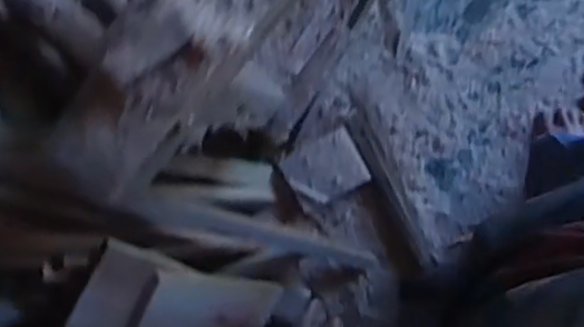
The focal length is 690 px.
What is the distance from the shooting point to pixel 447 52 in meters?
1.424

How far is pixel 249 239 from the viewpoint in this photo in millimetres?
1398

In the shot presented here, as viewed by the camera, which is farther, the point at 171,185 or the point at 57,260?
the point at 171,185

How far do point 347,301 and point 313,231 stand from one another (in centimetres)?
17.2

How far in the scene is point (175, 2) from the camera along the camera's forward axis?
82.8cm

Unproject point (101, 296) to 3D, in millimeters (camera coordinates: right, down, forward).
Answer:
(-335, 235, 1237)

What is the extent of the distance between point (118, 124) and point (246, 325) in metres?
0.698

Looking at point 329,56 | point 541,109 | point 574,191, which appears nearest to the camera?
point 574,191

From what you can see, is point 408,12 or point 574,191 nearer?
point 574,191

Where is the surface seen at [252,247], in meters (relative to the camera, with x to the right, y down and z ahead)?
(-0.080, 0.170, 1.398)

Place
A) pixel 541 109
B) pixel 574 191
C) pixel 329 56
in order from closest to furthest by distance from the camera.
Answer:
1. pixel 574 191
2. pixel 329 56
3. pixel 541 109

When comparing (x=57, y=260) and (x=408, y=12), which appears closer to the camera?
(x=57, y=260)

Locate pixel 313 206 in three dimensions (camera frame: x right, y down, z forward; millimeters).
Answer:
(46, 90, 1447)

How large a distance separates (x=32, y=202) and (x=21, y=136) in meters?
0.121

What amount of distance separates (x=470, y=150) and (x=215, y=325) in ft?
2.073

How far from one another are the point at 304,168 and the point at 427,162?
0.844 feet

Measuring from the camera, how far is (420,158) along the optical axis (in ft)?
4.706

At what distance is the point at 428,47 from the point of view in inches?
56.17

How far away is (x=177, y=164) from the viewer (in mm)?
1376

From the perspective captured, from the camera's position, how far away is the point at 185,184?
139.1 centimetres

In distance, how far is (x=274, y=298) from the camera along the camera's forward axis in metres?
1.414

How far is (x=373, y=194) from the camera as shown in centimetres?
146.2

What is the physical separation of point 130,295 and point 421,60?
2.432 feet
